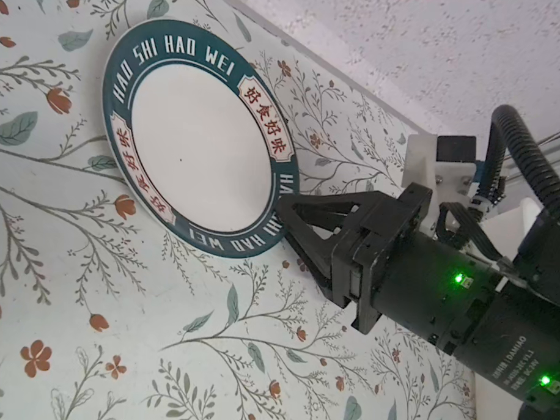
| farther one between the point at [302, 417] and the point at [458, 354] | the point at [302, 417] |
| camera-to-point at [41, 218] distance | 209 millimetres |
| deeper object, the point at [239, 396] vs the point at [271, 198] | the point at [271, 198] |
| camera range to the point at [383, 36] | 539 millimetres |
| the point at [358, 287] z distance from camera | 272 millimetres |
